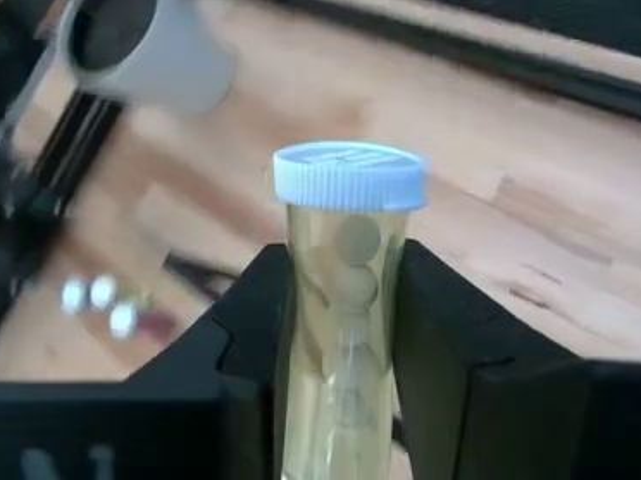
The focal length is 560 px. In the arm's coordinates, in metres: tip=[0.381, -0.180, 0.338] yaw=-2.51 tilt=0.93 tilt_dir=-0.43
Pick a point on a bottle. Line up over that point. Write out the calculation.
Bottle: at (348, 298)
Spot straight below the gripper: (325, 267)
Error right in the image ≈ 0.011 m
Error up in the image ≈ -0.009 m
Image right, in the arm's axes = (cos(yaw), sin(yaw)) = (cos(-2.51), sin(-2.51)) = (-0.807, -0.590)
Image up, in the arm's axes = (-sin(yaw), cos(yaw)) = (0.590, -0.807)
Move = error right × image right + error up × image up = 0.011 × (-0.807, -0.590) + (-0.009) × (0.590, -0.807) = (-0.014, 0.001) m
Goal = tip + move = (0.381, -0.180) + (-0.014, 0.001) = (0.367, -0.179) m
Length of the move = √((-0.014)² + 0.001²) = 0.014 m
Already lined up (within 0.02 m)? 0.014 < 0.02, so yes
